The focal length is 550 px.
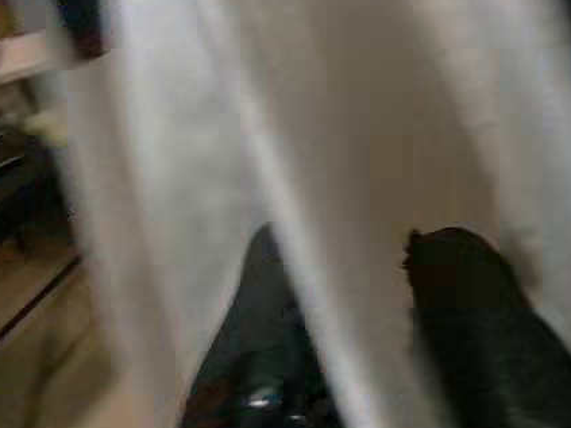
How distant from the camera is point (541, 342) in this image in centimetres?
6.1

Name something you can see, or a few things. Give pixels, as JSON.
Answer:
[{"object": "cloth", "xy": [342, 146]}]

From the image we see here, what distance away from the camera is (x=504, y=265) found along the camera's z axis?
0.075 meters

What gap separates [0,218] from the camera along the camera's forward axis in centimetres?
89.2

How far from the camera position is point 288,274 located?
0.226 feet
